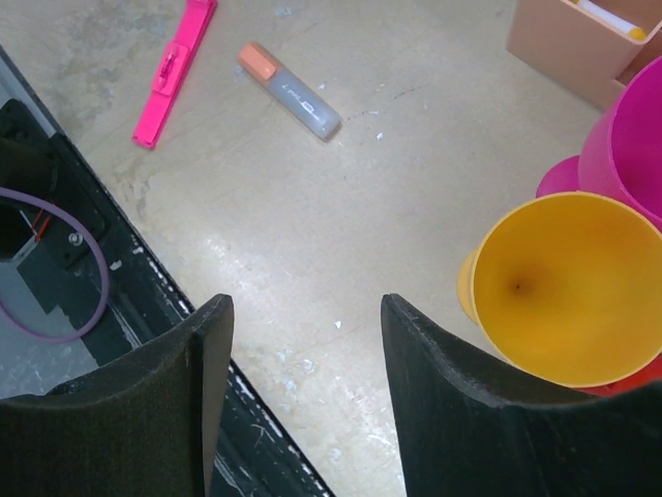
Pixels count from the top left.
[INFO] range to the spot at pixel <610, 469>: 4.2 cm
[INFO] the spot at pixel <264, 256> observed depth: 40.6 cm
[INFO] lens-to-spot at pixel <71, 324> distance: 43.8 cm
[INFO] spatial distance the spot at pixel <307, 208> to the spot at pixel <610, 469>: 36.6 cm
